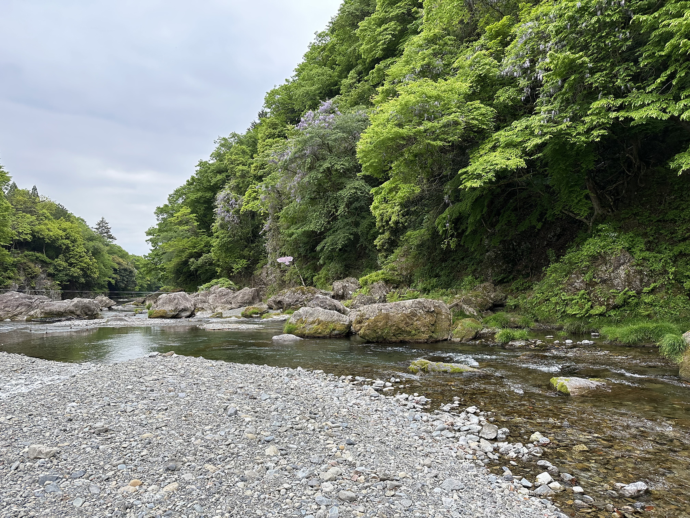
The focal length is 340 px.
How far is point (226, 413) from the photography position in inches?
199

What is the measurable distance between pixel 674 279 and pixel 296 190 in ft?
70.4

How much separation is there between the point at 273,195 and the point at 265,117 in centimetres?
1981

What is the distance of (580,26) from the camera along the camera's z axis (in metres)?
9.34

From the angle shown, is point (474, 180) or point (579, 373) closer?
point (579, 373)

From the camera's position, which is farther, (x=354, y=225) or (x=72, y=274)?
(x=72, y=274)

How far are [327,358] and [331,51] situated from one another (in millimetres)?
38881

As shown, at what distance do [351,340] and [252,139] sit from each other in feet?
127

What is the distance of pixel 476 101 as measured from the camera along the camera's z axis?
12508 mm

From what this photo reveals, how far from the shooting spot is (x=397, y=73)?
1673cm

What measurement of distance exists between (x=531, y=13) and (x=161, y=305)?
2585cm

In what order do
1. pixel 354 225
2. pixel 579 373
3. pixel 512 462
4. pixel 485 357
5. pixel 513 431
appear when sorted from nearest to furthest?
pixel 512 462 < pixel 513 431 < pixel 579 373 < pixel 485 357 < pixel 354 225

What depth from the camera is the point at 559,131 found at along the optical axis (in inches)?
391

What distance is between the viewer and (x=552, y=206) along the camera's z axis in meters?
13.6

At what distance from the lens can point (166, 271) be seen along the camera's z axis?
46.2 m

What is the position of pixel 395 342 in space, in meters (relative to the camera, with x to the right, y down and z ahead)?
(1.66, 2.76, 11.44)

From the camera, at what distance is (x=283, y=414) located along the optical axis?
5.01 meters

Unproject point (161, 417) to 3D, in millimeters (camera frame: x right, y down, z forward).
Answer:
(-2590, 2243, 4863)

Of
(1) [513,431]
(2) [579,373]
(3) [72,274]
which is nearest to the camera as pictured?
(1) [513,431]

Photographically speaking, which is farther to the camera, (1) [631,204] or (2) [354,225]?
(2) [354,225]

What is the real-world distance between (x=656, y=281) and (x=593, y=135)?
4610 millimetres

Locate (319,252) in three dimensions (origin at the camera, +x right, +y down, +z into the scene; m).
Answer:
(-2.20, -0.54, 29.25)

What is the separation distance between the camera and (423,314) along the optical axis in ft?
37.7
